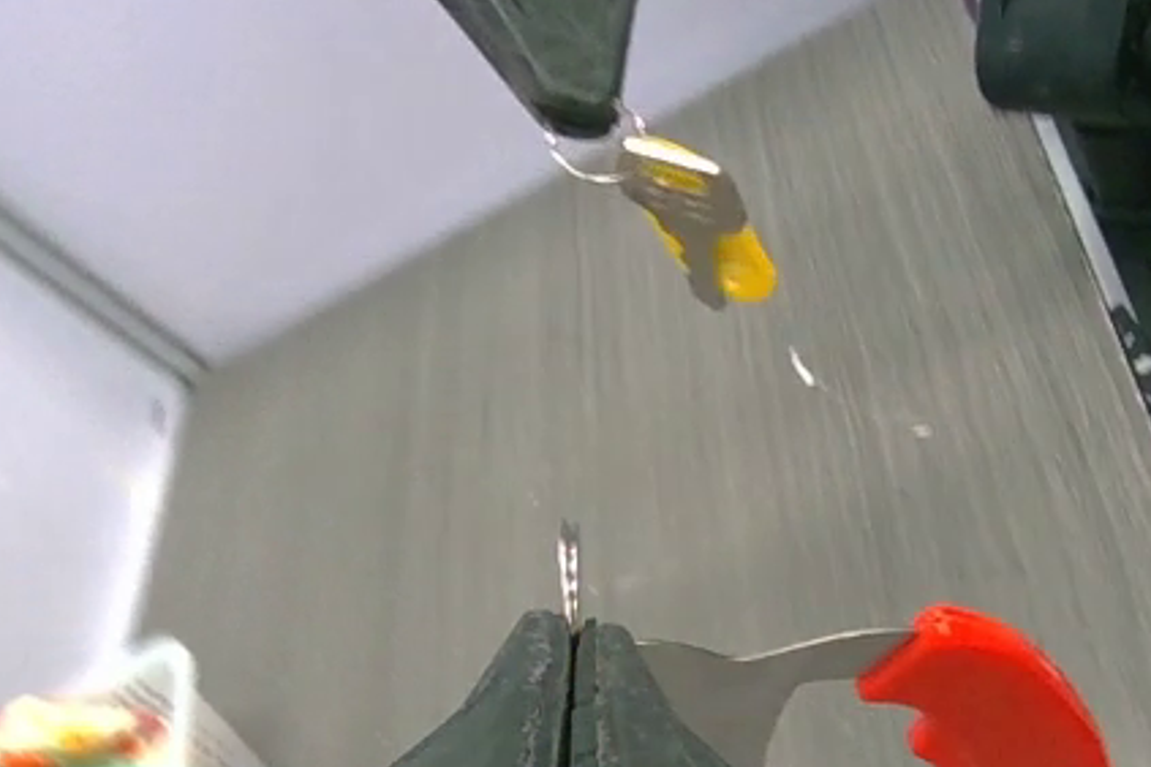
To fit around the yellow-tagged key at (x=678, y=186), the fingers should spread 1.6 centimeters.
